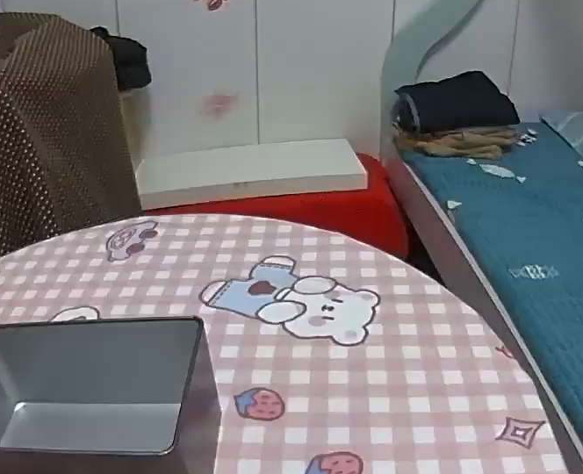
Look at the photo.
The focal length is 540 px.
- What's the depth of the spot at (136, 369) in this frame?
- Estimated at 302 mm.
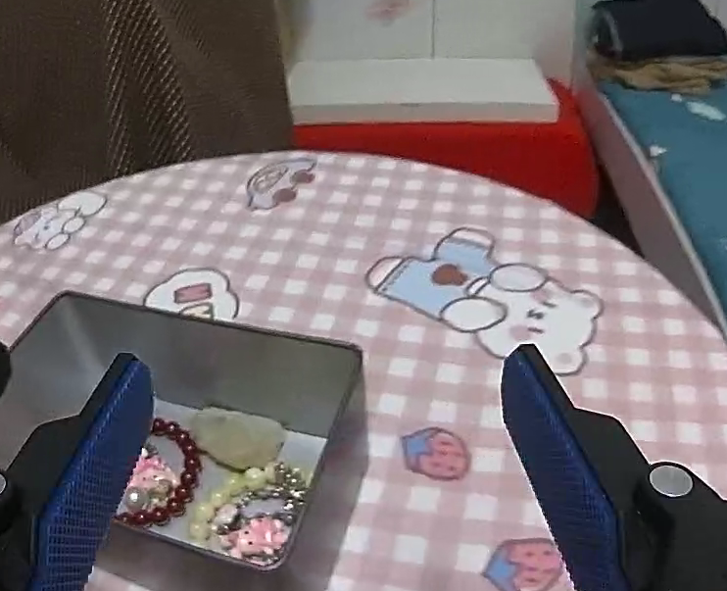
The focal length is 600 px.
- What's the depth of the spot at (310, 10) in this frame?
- Estimated at 1453 mm.
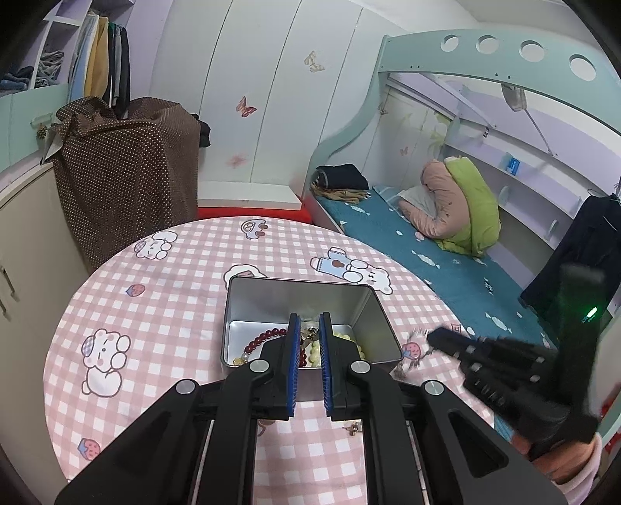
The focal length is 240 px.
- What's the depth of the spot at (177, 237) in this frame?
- Estimated at 346 mm.
